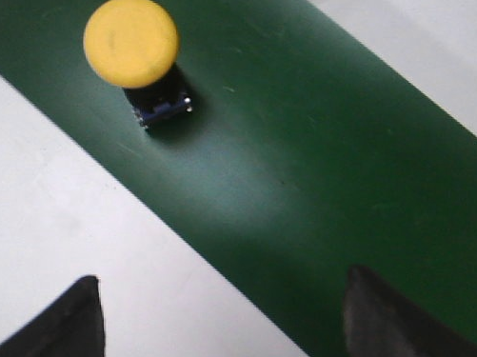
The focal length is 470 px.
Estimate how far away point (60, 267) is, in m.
0.32
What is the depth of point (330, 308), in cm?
24.5
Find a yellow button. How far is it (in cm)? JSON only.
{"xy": [130, 37], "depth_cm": 17.8}
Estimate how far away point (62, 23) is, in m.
0.27
